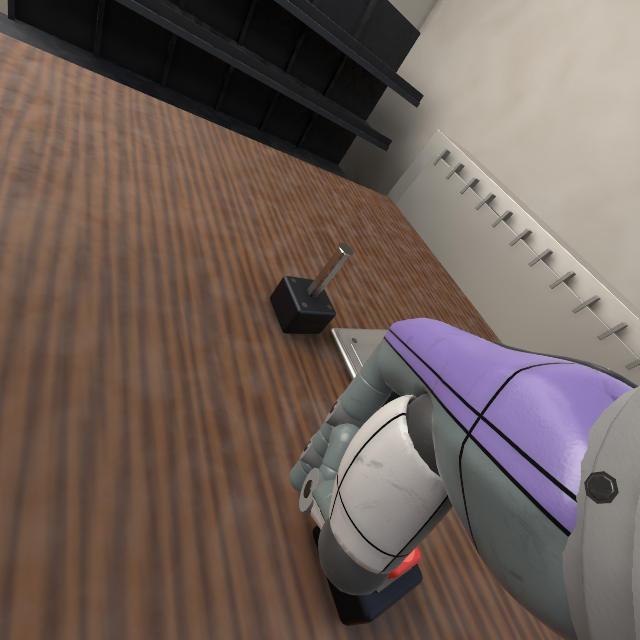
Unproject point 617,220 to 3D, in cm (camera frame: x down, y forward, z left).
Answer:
(-43.5, 146.9, -130.0)

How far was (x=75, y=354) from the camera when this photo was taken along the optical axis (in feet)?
1.170

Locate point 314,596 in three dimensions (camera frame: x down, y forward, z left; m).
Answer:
(0.275, 0.334, 0.005)

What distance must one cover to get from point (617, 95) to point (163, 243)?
2.026 metres

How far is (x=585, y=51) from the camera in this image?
1581mm

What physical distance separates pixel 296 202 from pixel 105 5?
1.205 meters

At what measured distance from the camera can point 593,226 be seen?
1.533 meters

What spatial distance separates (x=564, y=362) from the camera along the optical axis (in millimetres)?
70

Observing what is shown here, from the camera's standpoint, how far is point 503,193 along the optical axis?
1361mm

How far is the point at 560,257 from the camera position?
1.203 m

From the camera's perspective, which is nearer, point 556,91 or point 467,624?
point 467,624

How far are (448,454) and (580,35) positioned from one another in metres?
2.389

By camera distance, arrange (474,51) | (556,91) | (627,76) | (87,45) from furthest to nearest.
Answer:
(474,51)
(556,91)
(627,76)
(87,45)

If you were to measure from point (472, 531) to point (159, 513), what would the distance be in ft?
1.087

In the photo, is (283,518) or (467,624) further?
(467,624)

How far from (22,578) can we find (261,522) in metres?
0.190

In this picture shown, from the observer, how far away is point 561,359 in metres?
0.073

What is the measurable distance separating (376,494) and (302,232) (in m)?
0.762

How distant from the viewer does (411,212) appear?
5.423 ft

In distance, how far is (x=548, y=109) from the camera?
1689mm

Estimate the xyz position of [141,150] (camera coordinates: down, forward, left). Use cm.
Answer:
(-33.1, 65.8, 34.9)

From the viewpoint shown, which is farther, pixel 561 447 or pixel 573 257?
pixel 573 257

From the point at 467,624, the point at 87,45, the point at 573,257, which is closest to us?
the point at 467,624
